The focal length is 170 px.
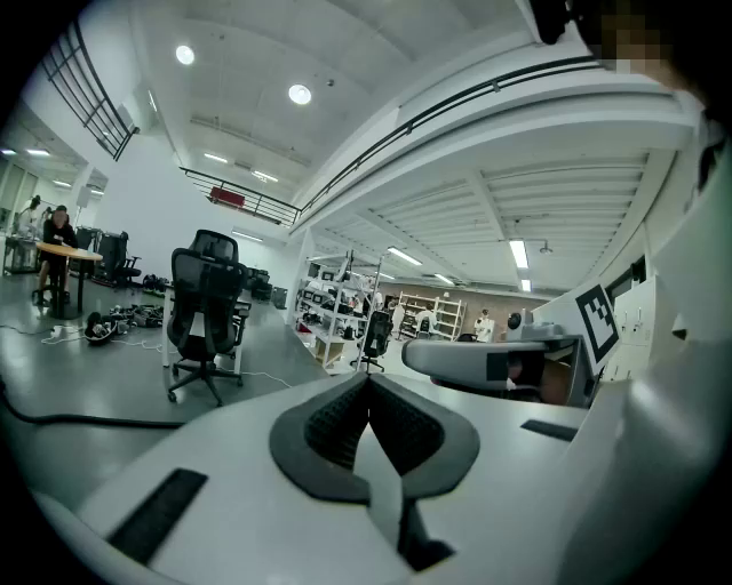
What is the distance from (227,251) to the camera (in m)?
0.923

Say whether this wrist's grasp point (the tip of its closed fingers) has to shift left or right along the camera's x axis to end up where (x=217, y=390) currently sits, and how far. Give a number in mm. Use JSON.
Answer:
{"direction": "left", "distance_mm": 1245}

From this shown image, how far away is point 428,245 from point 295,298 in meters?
3.341

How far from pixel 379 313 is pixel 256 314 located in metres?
3.291

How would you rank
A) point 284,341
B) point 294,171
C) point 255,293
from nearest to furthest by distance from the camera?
point 284,341 → point 255,293 → point 294,171

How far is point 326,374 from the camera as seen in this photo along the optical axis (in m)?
2.013

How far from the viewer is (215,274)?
2.906 feet

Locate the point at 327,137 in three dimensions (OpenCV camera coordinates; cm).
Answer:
(-121.6, -503.0, 454.0)

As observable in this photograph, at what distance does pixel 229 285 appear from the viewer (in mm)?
957

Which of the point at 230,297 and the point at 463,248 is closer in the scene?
the point at 230,297

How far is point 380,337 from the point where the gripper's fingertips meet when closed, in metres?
2.988

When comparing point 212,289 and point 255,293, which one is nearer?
point 212,289

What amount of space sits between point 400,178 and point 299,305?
309.4cm

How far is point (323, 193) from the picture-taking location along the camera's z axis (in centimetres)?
451.9

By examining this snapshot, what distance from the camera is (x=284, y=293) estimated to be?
6.962 meters

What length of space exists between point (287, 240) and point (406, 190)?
5382mm

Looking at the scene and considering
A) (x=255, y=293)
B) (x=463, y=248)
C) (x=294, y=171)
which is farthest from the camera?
(x=294, y=171)

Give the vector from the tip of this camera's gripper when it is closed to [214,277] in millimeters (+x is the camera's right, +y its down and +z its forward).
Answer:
(-951, -134, 776)

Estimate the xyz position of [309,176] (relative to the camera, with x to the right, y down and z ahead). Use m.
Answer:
(-2.588, -5.332, 7.059)

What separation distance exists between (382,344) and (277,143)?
784.3 cm

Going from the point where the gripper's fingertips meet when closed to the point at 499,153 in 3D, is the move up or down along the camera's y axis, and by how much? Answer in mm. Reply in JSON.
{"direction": "up", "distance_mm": 1148}

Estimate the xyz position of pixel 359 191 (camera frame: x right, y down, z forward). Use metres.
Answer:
(-0.069, -1.393, 2.243)

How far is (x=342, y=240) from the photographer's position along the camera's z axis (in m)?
4.899

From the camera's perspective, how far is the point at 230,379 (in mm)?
1277

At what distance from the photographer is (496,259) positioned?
135.30 inches

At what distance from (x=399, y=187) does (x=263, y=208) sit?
6.086 meters

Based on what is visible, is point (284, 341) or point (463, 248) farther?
point (463, 248)
